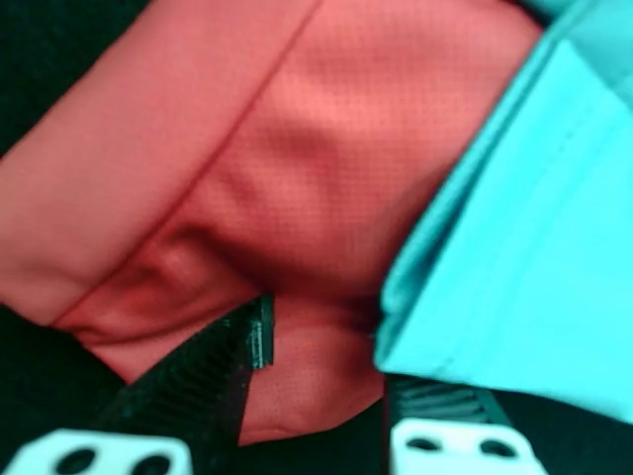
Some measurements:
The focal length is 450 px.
> Looking at this photo, what's the depth of point x=82, y=142? [cm] Return JSON.
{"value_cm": 10.1}
> How far does the camera sit from point x=159, y=337? [cm] Return JSON.
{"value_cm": 12.7}
> Not the pixel distance, the real one: how far is point x=336, y=117 from point x=208, y=363? [cm] Return JSON.
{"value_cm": 6.0}
> Please tell me the depth of point x=336, y=117 as seen from the camera. [cm] Return JSON.
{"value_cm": 9.7}
